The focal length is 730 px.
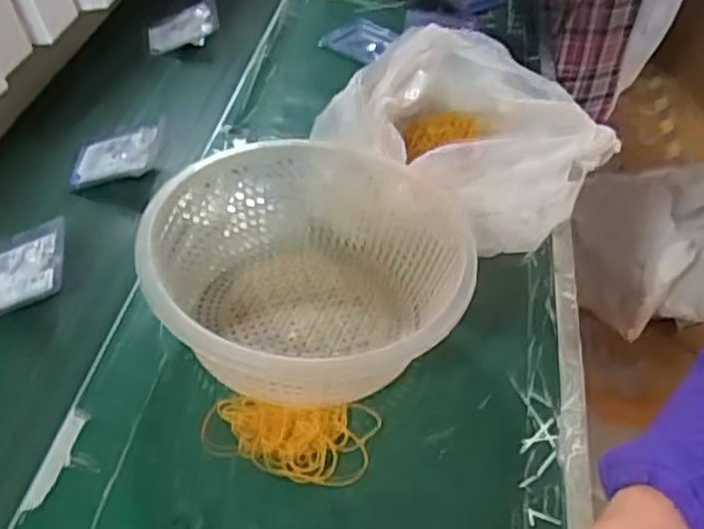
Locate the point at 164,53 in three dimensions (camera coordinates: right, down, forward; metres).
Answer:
(-0.264, -0.296, 1.020)

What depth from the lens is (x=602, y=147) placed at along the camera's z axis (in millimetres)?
748

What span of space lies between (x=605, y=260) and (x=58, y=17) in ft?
3.713

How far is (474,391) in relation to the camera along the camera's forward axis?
0.633 meters

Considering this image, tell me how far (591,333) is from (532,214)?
1015 mm

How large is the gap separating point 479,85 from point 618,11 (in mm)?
299

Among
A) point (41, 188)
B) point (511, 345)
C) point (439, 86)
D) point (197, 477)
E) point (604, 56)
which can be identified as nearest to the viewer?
point (197, 477)

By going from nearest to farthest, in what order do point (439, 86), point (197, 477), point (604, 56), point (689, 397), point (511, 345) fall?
point (689, 397) < point (197, 477) < point (511, 345) < point (439, 86) < point (604, 56)

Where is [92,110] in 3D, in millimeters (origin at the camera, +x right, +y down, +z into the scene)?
(-344, -204, 963)

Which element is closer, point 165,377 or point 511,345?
point 165,377

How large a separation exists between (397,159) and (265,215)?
14.1cm

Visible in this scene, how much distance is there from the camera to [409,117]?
86.7 cm

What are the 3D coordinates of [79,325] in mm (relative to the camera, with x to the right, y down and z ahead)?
(-252, 57, 671)

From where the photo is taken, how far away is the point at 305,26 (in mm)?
1115

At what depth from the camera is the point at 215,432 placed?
585 mm

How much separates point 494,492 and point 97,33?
77.4 centimetres

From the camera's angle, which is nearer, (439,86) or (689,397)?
(689,397)

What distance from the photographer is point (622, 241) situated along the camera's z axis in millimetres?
1511

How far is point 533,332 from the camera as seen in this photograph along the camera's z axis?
0.695 metres

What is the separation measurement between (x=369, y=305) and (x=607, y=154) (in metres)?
0.302

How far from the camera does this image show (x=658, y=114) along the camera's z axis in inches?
106.33

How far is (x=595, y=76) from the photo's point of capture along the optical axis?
1096 millimetres

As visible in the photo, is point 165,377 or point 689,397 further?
point 165,377
